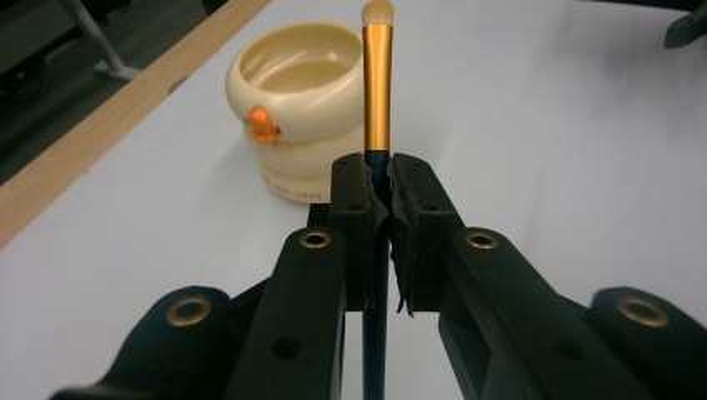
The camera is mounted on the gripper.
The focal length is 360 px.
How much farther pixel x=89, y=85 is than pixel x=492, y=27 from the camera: 111.3 cm.
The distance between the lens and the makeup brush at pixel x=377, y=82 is 10.9 cm.
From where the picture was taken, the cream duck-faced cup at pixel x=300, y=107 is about 20.5 cm away.
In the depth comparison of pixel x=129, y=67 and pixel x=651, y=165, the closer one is pixel x=651, y=165.
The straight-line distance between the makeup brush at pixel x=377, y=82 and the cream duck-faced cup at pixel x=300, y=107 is 10.5 cm.
